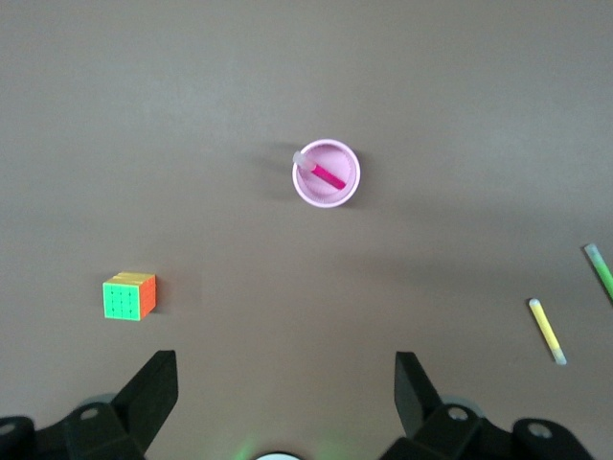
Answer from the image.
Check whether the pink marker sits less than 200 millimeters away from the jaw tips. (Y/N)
N

